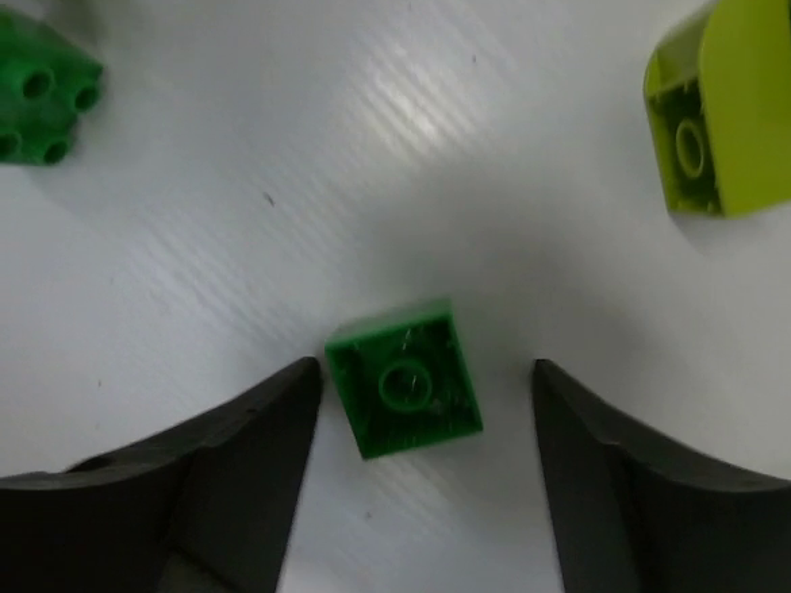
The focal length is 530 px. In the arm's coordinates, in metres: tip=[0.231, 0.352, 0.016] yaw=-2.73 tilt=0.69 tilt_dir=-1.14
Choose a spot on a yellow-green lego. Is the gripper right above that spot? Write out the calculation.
Yellow-green lego: pixel (737, 154)
Where the gripper would land: (423, 370)
Error right in the picture ≈ 0.068 m
Error up in the picture ≈ 0.055 m
Picture right, in the arm's axes = (cos(yaw), sin(yaw)) = (cos(-2.73), sin(-2.73)) = (-0.916, -0.400)
Picture up, in the arm's axes = (-sin(yaw), cos(yaw)) = (0.400, -0.916)
Move = error right × picture right + error up × picture up = 0.068 × (-0.916, -0.400) + 0.055 × (0.400, -0.916) = (-0.040, -0.078) m
Target = tip + move = (0.231, 0.352) + (-0.040, -0.078) = (0.191, 0.274) m
Length of the move = √((-0.040)² + (-0.078)²) = 0.088 m
Lined up (within 0.02 m)? 0.088 ≥ 0.02, so no
